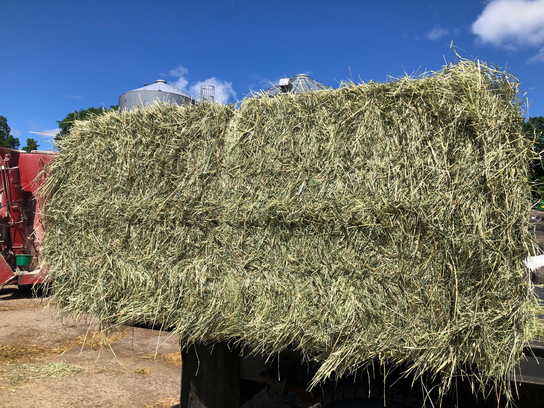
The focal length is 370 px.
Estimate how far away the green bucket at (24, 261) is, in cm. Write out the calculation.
Opposite edges: (15, 260), (32, 260)
True span ≈ 34.5 cm
Span in pixels = 32 − 15 = 17 px
Distance = focal length × true span ÷ span in pixels = 370 × 34.5 ÷ 17 = 750.9 cm
